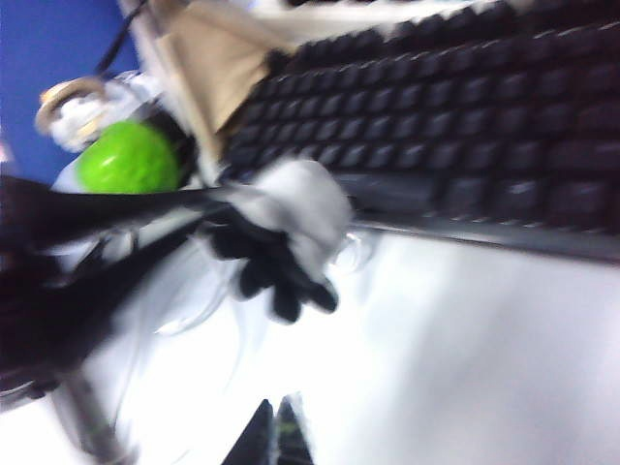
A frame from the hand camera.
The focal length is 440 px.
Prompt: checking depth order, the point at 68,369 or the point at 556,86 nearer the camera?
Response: The point at 68,369

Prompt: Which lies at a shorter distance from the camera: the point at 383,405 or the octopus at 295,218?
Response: The octopus at 295,218

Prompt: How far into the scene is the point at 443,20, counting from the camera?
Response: 26.0 centimetres

